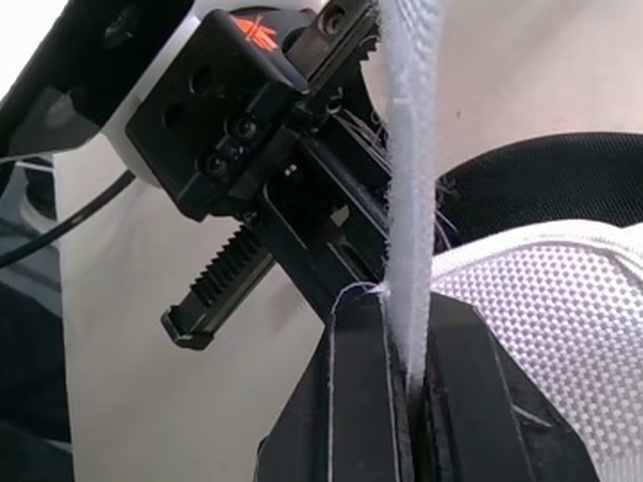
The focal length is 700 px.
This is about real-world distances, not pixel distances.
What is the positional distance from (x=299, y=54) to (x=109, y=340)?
6.52 inches

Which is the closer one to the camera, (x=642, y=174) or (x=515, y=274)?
(x=515, y=274)

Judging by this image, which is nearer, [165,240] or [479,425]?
[479,425]

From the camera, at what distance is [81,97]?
0.129 meters

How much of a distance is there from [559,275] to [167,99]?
0.090m

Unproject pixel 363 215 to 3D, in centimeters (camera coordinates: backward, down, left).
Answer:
(-14.5, -0.5, -0.9)

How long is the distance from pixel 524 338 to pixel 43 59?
0.282 feet

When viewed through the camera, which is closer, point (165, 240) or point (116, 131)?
point (116, 131)

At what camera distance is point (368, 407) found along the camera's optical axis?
67 millimetres

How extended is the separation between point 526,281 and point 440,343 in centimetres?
3.8

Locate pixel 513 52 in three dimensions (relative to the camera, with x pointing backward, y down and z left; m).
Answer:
(-0.206, -0.056, -0.057)

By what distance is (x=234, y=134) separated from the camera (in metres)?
0.145

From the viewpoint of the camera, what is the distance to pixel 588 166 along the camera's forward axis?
0.518ft

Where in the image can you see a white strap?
(431, 58)

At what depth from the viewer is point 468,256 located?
0.392 feet

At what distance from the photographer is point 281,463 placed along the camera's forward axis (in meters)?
0.065

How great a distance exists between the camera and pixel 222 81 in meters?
0.147

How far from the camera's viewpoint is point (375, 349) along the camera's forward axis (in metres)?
0.078
